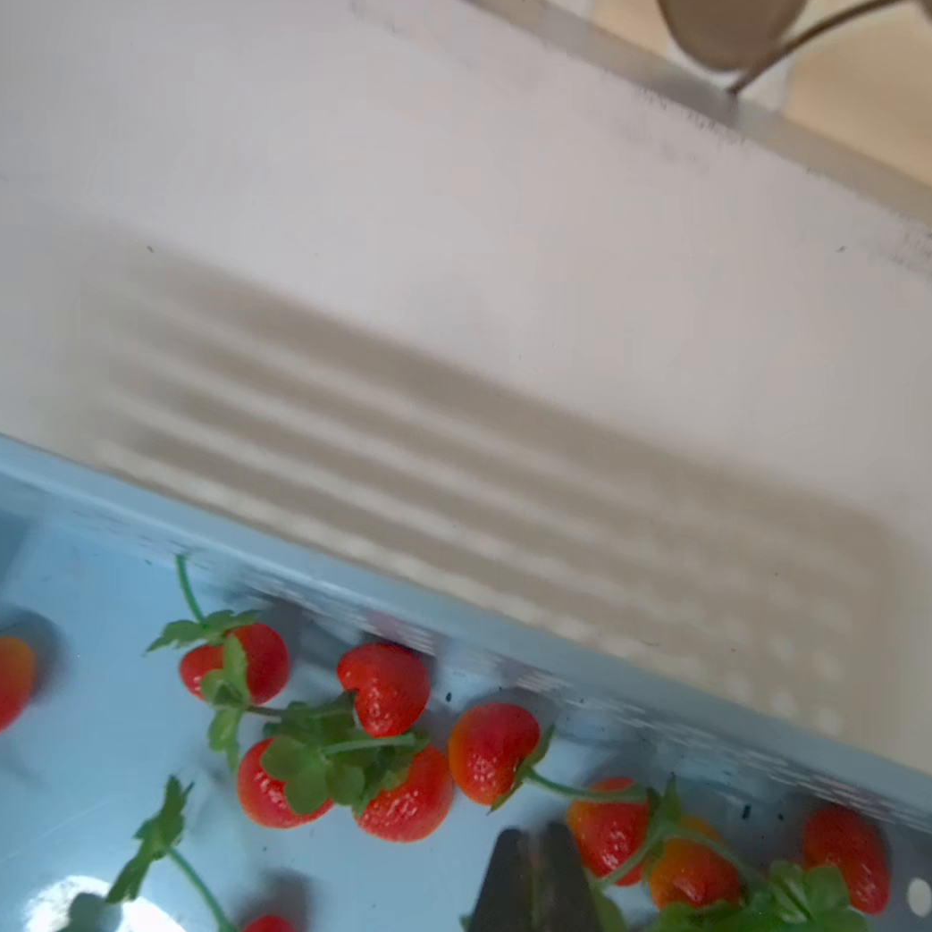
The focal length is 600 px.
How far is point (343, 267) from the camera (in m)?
0.211
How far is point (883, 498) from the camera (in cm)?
21.7
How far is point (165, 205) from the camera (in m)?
0.207
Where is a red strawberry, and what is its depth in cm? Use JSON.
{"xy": [381, 671], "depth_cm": 16.3}
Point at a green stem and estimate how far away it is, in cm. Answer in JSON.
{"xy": [226, 927], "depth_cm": 15.5}
